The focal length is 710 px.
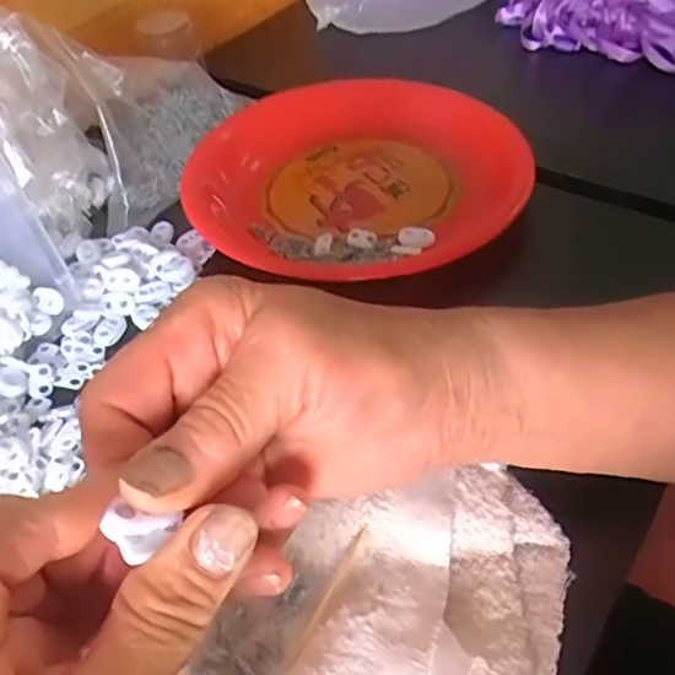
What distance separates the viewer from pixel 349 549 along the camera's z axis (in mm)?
289

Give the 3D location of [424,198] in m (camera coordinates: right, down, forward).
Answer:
(0.059, -0.095, 0.483)

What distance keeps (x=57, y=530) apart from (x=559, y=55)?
0.600m

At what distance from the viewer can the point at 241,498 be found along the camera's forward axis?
20.9 cm

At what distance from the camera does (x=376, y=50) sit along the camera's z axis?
0.659m

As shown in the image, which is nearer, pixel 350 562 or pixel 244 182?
pixel 350 562

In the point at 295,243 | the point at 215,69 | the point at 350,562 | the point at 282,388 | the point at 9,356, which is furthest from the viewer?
the point at 215,69

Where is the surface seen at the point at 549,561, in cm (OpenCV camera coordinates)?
(8.7, 9.2, 29.0)

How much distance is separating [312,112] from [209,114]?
92 mm

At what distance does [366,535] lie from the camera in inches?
11.39

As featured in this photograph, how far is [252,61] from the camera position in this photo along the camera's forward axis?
73.7cm

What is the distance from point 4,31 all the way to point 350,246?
22.9cm

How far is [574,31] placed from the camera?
61.4 centimetres

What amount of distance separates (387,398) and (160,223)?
30.9 cm

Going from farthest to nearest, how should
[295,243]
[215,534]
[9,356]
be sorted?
[295,243]
[9,356]
[215,534]

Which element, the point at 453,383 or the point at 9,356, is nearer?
the point at 453,383

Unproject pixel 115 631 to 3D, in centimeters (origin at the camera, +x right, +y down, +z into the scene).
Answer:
(-5.1, 6.8, 16.4)

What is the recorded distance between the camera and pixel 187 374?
21.0cm

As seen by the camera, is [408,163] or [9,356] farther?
[408,163]

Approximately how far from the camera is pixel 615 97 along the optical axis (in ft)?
1.992

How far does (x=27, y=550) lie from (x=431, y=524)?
0.167m

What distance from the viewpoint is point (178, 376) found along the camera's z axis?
0.688ft

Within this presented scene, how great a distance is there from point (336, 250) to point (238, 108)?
0.608ft
